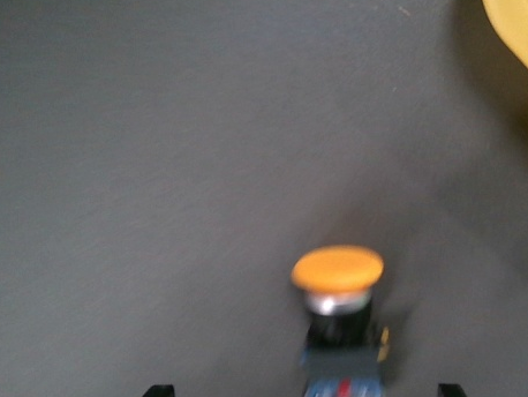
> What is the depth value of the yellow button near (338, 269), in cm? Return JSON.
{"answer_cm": 19}
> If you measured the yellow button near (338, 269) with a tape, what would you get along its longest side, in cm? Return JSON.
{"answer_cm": 4}
